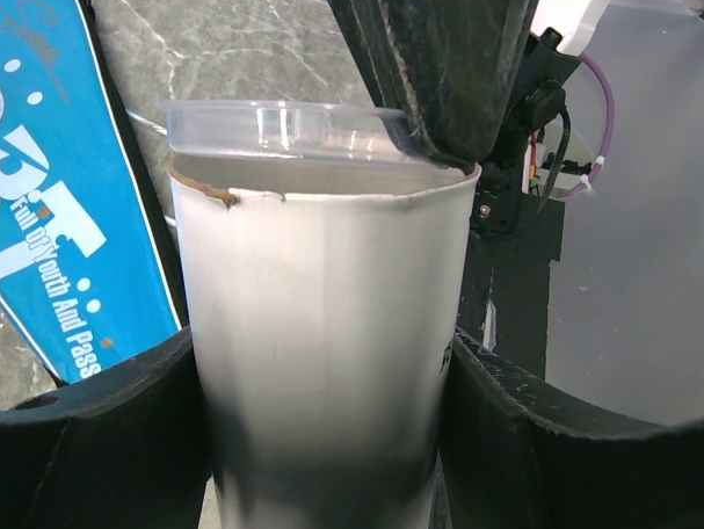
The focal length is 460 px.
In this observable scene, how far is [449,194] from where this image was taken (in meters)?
0.08

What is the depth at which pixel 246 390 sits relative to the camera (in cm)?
9.2

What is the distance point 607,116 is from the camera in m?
0.49

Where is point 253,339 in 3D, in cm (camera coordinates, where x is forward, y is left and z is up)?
(8.7, 1.9, -1.4)

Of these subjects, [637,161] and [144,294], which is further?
[637,161]

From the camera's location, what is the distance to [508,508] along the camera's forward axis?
7.4 cm

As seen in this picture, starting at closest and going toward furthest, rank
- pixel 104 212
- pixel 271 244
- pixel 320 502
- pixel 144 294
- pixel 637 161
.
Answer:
pixel 271 244 → pixel 320 502 → pixel 144 294 → pixel 104 212 → pixel 637 161

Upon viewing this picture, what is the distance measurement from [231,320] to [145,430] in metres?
0.03

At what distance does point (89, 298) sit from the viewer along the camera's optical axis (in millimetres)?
395

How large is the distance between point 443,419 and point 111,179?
41.8 cm

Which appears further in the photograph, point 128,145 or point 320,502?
point 128,145

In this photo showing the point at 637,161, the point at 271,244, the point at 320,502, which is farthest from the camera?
the point at 637,161

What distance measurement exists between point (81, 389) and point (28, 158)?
46.6cm

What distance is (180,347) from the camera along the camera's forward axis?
4.28 inches

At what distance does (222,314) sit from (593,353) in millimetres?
384

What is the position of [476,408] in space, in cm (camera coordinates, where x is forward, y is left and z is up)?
(9.3, -2.6, -3.0)

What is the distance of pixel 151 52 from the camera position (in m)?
0.54

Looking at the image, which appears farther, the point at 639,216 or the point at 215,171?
the point at 639,216

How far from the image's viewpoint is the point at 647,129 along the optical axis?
18.98 inches

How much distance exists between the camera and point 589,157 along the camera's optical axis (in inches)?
18.43

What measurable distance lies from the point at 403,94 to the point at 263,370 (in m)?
0.06

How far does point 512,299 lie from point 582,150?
19.1 centimetres

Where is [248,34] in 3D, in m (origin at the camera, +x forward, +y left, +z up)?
(0.552, 0.126, 0.281)
